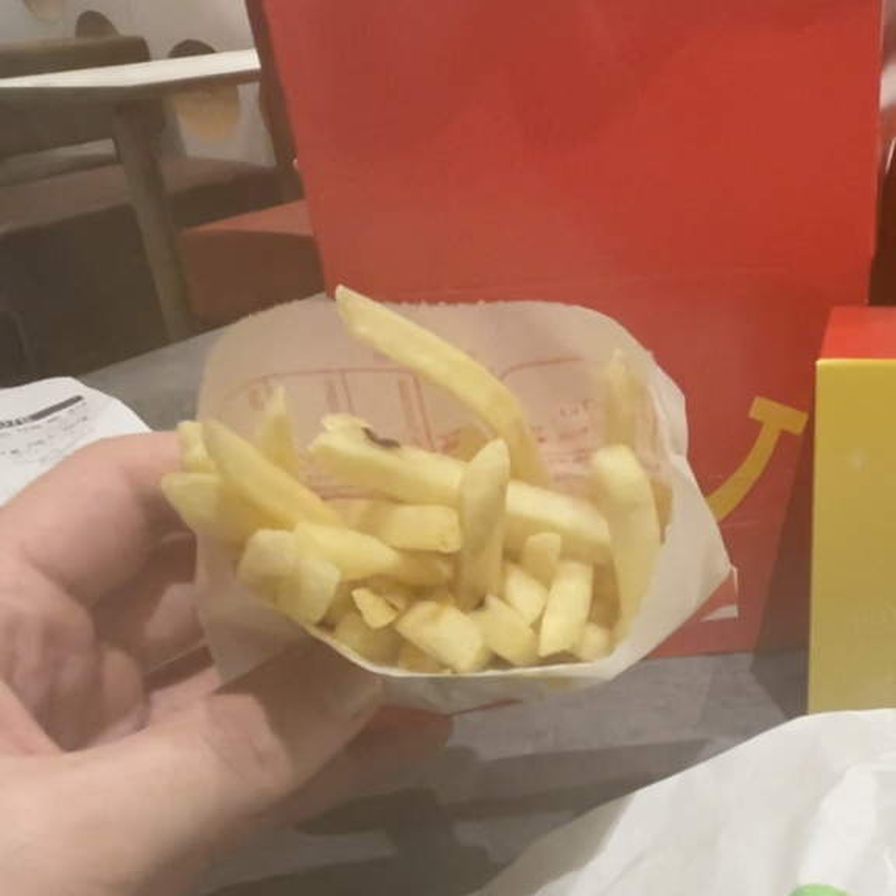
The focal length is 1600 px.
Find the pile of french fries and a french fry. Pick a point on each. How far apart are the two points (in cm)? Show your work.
Pile of french fries: at (433, 521), depth ≈ 27.7 cm
French fry: at (445, 490), depth ≈ 28.2 cm
Difference in the image plane ≈ 0.6 cm
Depth difference = 28.2 - 27.7 = 0.5 cm
Distance = sqrt(difference in the image plane^2 + depth difference^2) = sqrt(0.6^2 + 0.5^2) = 0.8 cm
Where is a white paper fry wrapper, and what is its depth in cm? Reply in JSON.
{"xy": [433, 423], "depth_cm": 31.6}
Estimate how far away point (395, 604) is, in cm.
28.3
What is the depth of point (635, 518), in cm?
27.0
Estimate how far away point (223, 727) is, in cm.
28.7
